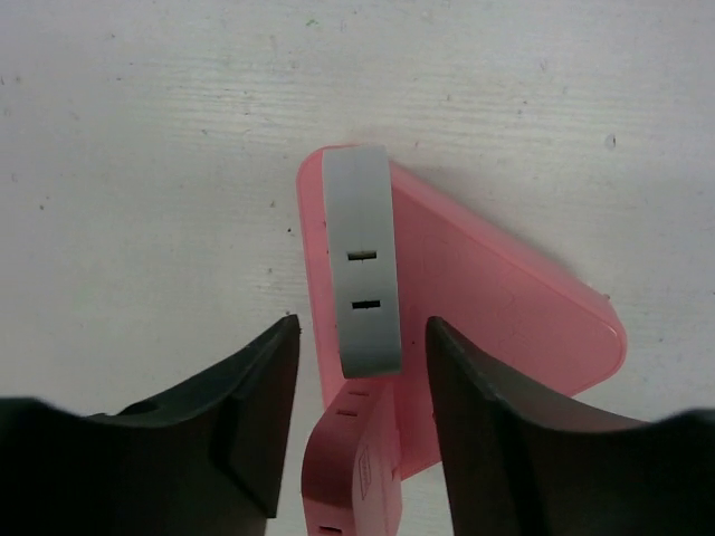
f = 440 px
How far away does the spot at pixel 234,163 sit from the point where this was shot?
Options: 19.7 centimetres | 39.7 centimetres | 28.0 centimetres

19.7 centimetres

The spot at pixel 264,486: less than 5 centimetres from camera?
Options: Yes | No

No

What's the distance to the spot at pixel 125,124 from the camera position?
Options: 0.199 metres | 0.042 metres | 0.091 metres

0.199 metres

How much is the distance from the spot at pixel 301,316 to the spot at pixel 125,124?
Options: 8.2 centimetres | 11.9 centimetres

11.9 centimetres

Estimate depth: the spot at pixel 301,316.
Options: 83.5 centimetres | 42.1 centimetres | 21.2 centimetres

21.2 centimetres

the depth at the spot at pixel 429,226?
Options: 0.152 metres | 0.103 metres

0.152 metres

